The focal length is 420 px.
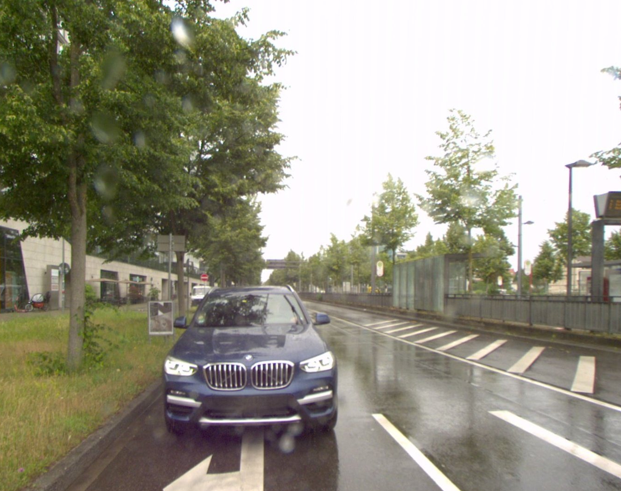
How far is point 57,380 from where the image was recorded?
19.8 feet

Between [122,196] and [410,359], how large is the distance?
7.47 metres

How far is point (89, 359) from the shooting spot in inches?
263

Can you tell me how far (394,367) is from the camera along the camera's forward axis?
924cm

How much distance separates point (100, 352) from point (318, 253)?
49.8m

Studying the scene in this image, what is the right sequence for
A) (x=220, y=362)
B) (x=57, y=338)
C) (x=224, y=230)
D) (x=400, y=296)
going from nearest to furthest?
(x=220, y=362) < (x=57, y=338) < (x=400, y=296) < (x=224, y=230)

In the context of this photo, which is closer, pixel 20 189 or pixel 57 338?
pixel 20 189

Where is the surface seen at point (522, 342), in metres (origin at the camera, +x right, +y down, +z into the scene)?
(5.90, 2.81, 12.44)

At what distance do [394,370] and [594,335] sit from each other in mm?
5591

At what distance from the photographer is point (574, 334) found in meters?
12.0

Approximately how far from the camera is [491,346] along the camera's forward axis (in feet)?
41.2

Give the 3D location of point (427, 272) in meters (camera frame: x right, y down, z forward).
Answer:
(5.55, 1.42, 21.60)

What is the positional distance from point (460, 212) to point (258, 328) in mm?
12852

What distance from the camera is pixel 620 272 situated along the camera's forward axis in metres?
25.9

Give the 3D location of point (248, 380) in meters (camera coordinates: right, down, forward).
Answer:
(-0.59, 1.24, 3.71)

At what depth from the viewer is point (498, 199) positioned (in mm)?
17614

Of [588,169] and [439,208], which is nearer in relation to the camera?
[588,169]

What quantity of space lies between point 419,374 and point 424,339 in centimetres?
605

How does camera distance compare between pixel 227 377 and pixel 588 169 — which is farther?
pixel 588 169

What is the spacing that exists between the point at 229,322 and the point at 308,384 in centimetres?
272

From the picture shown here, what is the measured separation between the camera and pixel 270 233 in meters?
36.4

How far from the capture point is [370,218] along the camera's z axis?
2866cm

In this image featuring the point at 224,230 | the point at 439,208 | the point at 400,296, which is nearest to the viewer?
the point at 439,208
